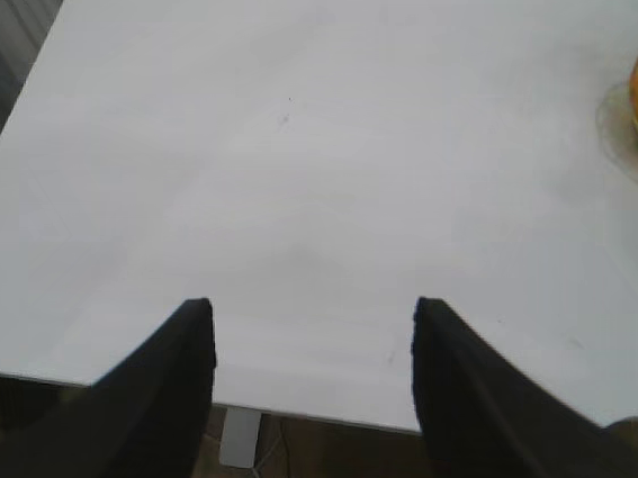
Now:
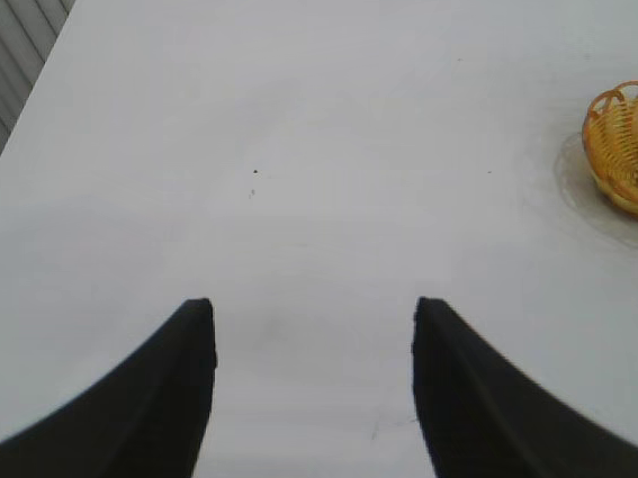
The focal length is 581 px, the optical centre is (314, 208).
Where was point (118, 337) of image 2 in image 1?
[144, 253]
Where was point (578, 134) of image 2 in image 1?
[624, 83]
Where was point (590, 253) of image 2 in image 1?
[622, 205]
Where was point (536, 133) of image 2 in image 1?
[579, 78]
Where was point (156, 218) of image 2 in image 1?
[185, 139]
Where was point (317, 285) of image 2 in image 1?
[343, 217]
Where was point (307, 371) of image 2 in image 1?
[327, 300]
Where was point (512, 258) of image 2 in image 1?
[542, 204]
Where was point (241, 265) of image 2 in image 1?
[267, 193]
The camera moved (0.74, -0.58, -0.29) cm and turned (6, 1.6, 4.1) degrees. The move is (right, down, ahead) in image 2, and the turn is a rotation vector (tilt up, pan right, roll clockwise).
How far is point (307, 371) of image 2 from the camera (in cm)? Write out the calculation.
In image 1: (327, 300)
Lens distortion: small
With the camera's turn undone = (327, 300) rotated by (-6, -1.6, -4.1) degrees = (320, 363)
Parallax in x = 320 - 307 = 13 px
Pixels from centre = 320 - 314 = 6 px
Depth = (focal length * move right - pixels from centre * move ahead) / parallax = (581 * 0.74 - 6 * (-0.29)) / 13 = (429.94 - (-1.74)) / 13 = 431.68 / 13 = 33.2 cm
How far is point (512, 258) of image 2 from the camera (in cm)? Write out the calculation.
In image 1: (542, 204)
Lens distortion: small
With the camera's turn undone = (542, 204) rotated by (-6, -1.6, -4.1) degrees = (525, 249)
Parallax in x = 525 - 512 = 13 px
Pixels from centre = 525 - 314 = 211 px
Depth = (focal length * move right - pixels from centre * move ahead) / parallax = (581 * 0.74 - 211 * (-0.29)) / 13 = (429.94 - (-61.19)) / 13 = 491.13 / 13 = 37.8 cm
